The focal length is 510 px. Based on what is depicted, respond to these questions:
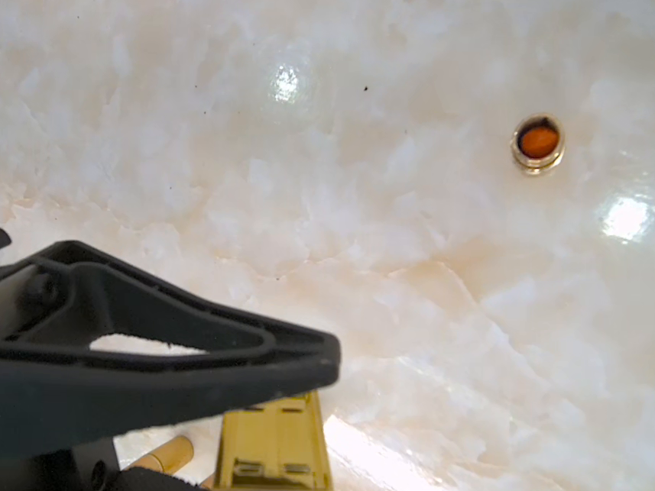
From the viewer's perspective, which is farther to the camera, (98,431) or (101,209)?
(101,209)

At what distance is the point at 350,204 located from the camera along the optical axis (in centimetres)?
27.9

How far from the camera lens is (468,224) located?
0.848ft

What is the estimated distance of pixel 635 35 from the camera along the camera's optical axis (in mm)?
235

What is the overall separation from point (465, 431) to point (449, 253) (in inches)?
3.29

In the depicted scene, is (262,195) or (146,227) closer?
(262,195)

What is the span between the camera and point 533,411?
25.0cm

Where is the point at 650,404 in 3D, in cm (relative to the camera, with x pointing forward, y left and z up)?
(23.4, -13.7, -6.5)

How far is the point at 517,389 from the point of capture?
0.253 metres

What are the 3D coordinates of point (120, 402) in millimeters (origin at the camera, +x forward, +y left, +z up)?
(77, 33, -23)

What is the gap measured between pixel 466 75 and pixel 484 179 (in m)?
0.046

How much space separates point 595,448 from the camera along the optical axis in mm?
242

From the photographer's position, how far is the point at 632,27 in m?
0.235

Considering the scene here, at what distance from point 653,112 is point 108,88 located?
0.991 ft

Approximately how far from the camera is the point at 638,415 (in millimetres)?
236

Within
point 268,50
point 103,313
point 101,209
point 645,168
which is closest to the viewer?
point 103,313

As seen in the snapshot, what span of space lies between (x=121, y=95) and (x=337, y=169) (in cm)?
15.9

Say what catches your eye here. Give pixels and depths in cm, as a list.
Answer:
- uncapped orange lipstick (538, 143): 19.7 cm
